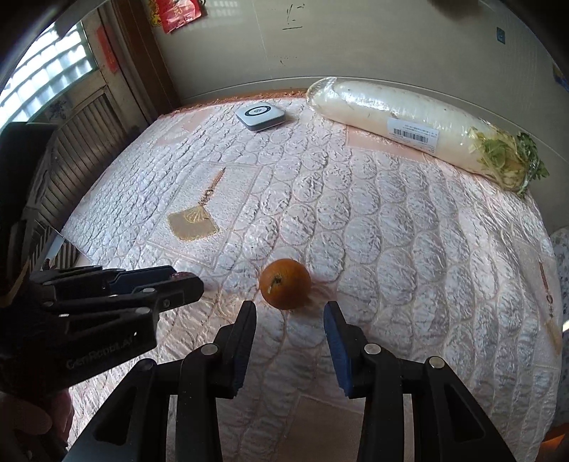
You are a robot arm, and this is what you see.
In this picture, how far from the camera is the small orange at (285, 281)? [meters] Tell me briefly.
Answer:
The camera sees the small orange at (285, 281) at a depth of 0.127 meters.
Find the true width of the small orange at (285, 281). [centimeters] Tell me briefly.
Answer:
Width-wise, the small orange at (285, 281) comes in at 3.1 centimeters.
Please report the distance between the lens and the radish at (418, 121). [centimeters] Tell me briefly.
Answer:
The radish at (418, 121) appears at a camera distance of 17.1 centimeters.
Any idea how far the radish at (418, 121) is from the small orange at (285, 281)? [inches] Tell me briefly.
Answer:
From the radish at (418, 121) to the small orange at (285, 281) it is 8.5 inches.
